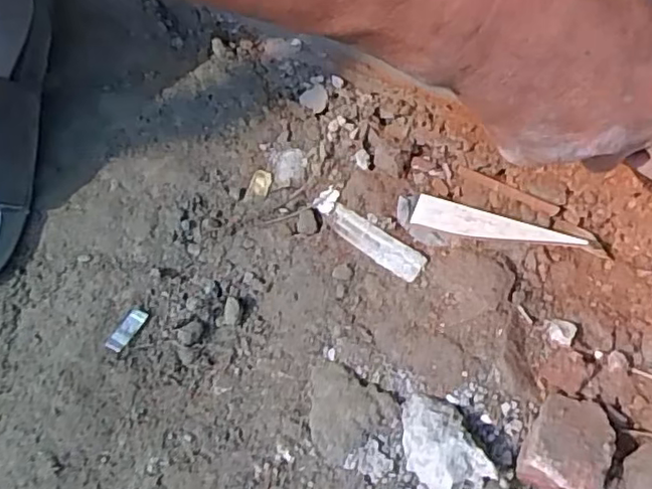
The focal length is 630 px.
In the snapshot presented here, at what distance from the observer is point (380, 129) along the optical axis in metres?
0.456

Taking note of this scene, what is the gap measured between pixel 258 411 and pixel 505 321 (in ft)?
0.527

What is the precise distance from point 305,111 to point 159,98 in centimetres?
10.9

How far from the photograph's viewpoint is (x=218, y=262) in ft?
1.403

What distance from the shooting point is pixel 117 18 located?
49.3 centimetres

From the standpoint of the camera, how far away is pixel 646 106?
22.9cm

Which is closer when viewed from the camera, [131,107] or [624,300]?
[624,300]

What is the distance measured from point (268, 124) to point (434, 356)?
8.22 inches

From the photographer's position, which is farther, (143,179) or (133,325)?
(143,179)

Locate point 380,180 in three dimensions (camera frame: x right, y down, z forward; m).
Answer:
(0.039, -0.045, 0.439)

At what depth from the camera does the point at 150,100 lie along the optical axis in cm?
47.2

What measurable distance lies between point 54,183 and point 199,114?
11.1cm

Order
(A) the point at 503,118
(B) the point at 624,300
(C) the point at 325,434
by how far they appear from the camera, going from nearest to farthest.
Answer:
(A) the point at 503,118
(C) the point at 325,434
(B) the point at 624,300

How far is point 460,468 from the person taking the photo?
0.340 meters

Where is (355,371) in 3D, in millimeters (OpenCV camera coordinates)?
(18, 77, 383)

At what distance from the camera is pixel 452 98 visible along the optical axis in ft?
1.438

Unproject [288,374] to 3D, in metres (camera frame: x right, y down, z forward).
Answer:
(-0.023, 0.080, 0.388)

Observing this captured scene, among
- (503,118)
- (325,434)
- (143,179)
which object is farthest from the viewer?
(143,179)

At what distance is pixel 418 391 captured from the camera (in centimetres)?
37.2

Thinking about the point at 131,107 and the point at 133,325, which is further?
the point at 131,107

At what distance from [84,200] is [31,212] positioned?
3.3 centimetres

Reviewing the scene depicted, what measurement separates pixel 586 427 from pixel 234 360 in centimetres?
21.2

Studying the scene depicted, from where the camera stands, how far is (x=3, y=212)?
0.417 m
